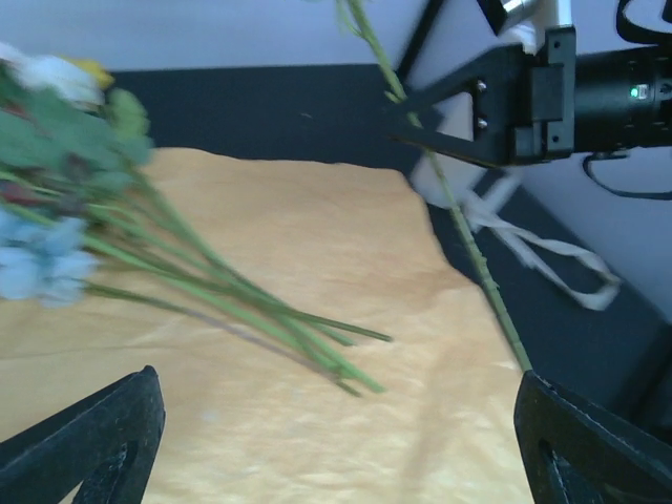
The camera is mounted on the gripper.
Work out how far the gripper fingertips are from the bouquet at (82, 210). (in cm) Tell me briefly. 33.4 cm away.
